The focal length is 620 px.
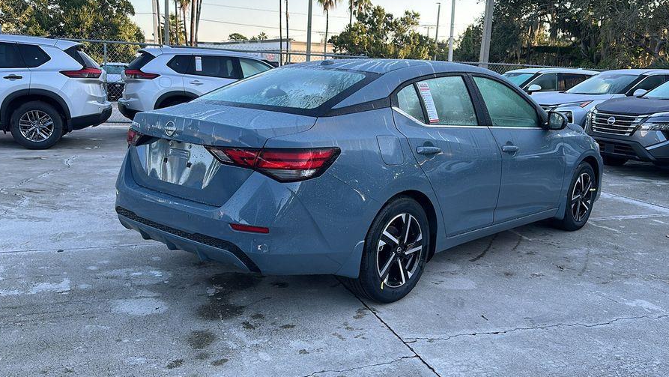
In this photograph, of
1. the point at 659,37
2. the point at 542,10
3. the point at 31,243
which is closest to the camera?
the point at 31,243

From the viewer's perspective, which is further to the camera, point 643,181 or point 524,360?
point 643,181

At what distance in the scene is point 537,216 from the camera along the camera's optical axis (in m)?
5.35

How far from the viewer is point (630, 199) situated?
25.6 feet

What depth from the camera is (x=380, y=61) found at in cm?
448

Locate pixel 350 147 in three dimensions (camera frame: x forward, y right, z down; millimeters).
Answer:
(3587, 91, -237)

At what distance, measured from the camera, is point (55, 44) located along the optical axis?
388 inches

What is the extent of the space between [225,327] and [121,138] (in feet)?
30.0

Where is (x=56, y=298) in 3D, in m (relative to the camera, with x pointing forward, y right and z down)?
(3.95, -1.74, 0.69)

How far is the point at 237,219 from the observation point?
3379mm

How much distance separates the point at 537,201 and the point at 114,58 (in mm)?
16484

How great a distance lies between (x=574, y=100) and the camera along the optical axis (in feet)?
39.2

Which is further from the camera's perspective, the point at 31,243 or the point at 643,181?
the point at 643,181

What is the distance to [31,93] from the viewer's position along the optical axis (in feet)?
31.6

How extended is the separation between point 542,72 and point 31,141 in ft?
35.0

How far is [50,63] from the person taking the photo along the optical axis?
386 inches

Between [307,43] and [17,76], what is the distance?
3117cm

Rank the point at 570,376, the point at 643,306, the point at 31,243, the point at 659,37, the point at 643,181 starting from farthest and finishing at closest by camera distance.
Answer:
the point at 659,37 → the point at 643,181 → the point at 31,243 → the point at 643,306 → the point at 570,376

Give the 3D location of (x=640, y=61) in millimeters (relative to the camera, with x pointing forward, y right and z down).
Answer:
(30618, 15215, -6286)

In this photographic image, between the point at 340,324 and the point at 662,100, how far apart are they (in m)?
8.39

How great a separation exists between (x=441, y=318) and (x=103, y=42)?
13245mm

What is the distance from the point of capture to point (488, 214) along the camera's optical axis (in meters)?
4.70

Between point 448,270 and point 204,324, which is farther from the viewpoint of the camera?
point 448,270
